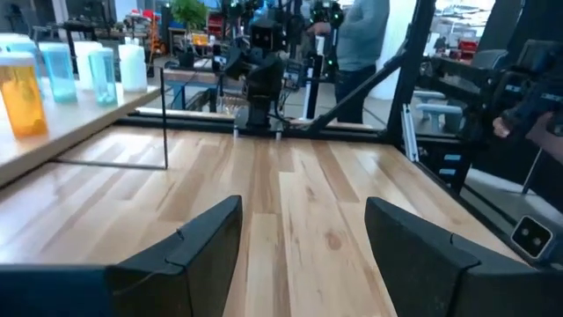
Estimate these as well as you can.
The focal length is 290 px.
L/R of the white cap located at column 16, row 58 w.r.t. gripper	Left.
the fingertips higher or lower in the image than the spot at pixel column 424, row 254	Higher.
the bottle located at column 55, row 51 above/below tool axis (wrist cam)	Up 62 mm.
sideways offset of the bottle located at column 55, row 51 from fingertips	Left 258 mm.
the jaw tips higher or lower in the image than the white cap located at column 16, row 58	Lower.
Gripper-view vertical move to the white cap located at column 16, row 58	Up.
